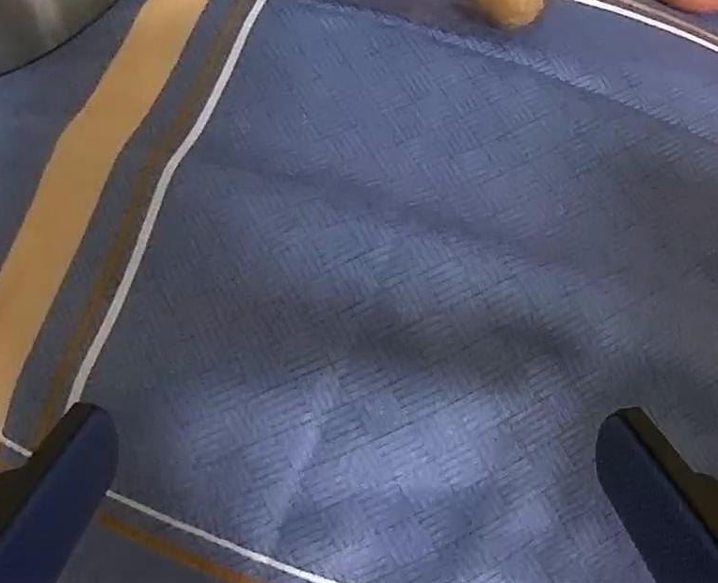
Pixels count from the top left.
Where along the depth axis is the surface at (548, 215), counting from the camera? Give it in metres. 0.164 metres
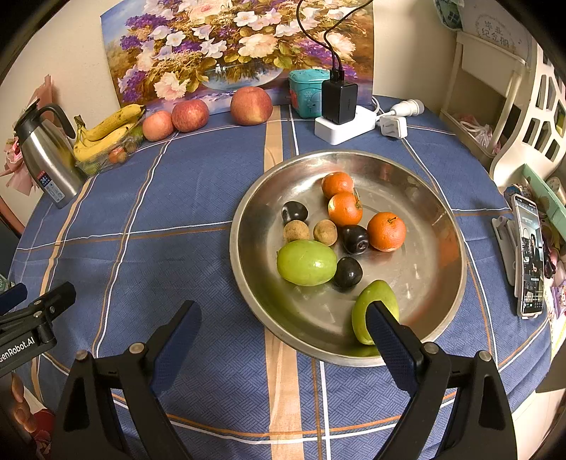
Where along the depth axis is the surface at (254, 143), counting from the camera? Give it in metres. 0.309 metres
